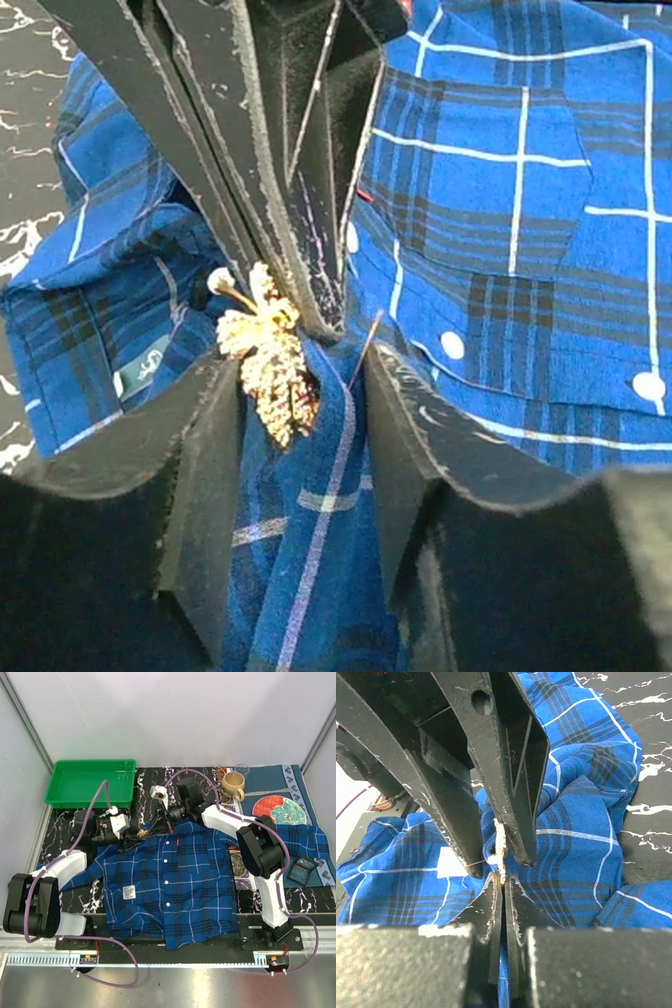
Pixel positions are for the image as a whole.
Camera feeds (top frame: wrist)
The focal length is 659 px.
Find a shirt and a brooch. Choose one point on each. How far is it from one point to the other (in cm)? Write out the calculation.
Shirt: pixel (617, 236), depth ≈ 31.8 cm
Brooch: pixel (275, 352), depth ≈ 13.6 cm
Gap across the image ≈ 15.8 cm
Depth gap = 31.8 - 13.6 = 18.2 cm
Total distance = sqrt(gap across the image^2 + depth gap^2) = sqrt(15.8^2 + 18.2^2) = 24.1 cm
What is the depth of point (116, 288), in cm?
31.8
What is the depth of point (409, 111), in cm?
36.5
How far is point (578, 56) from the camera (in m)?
0.37
